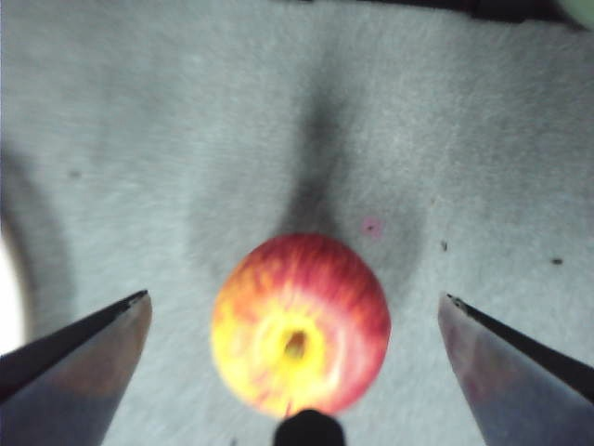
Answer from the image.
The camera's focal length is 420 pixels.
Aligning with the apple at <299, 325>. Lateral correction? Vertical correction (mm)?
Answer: left by 2, down by 19
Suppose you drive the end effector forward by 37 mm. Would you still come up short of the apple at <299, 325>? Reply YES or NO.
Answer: NO.
